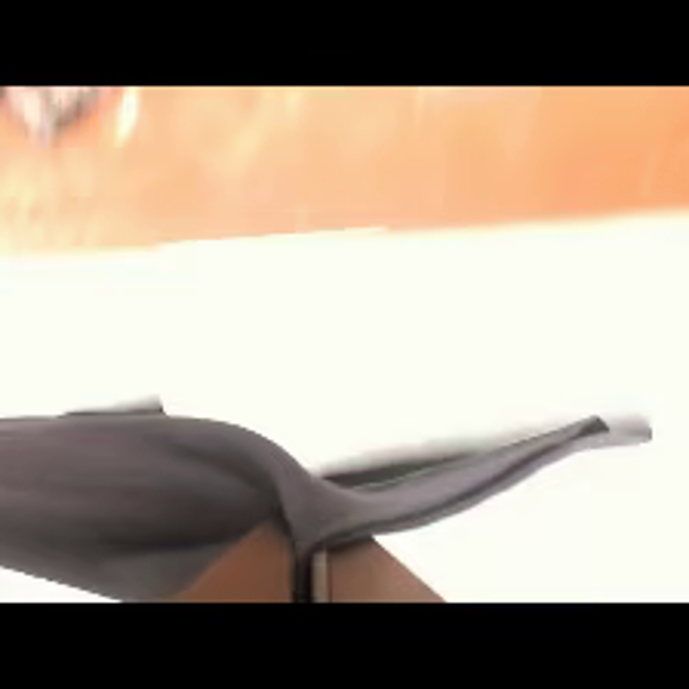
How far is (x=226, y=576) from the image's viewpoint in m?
0.141

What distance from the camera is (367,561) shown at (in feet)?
0.489

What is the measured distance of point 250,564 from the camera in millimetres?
149

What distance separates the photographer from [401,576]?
14.3 centimetres
